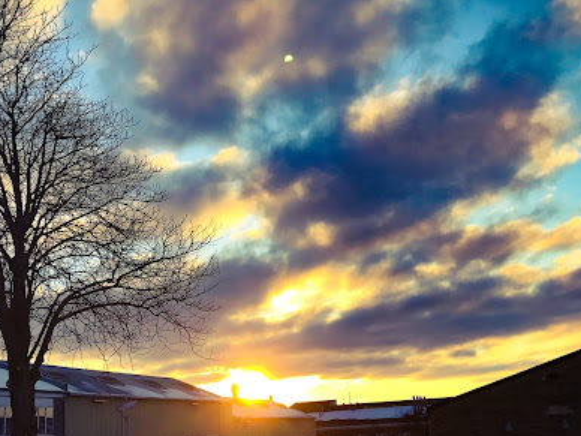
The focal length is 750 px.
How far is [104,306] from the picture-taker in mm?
24996

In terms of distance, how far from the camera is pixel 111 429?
44.3 meters

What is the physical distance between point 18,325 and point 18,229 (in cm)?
315

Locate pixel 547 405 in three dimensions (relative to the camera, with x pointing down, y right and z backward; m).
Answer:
(8.20, 11.23, -32.74)

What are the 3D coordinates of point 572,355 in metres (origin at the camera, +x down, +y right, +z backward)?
(6.05, 12.37, -32.85)

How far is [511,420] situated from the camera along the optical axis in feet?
109

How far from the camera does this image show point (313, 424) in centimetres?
7803

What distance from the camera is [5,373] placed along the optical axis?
39553 mm

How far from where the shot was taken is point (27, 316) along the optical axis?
2371 cm

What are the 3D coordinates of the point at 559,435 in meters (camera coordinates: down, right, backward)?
(9.38, 11.60, -32.28)

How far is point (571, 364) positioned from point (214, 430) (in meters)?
31.5

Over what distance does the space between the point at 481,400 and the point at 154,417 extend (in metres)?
23.1

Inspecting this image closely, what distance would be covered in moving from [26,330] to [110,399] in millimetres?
22153

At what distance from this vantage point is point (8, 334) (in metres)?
23.3

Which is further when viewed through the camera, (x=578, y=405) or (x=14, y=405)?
(x=578, y=405)

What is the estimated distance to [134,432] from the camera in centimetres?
4617

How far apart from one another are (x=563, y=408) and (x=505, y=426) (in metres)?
2.66

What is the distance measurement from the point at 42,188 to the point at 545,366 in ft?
73.7

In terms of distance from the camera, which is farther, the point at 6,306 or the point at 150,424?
the point at 150,424

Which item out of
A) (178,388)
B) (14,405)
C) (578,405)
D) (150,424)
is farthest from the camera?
(178,388)

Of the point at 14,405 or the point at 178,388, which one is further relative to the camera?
the point at 178,388

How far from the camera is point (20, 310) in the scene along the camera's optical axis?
23447 millimetres

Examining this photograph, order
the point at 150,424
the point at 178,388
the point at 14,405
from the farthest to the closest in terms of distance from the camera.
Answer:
the point at 178,388
the point at 150,424
the point at 14,405
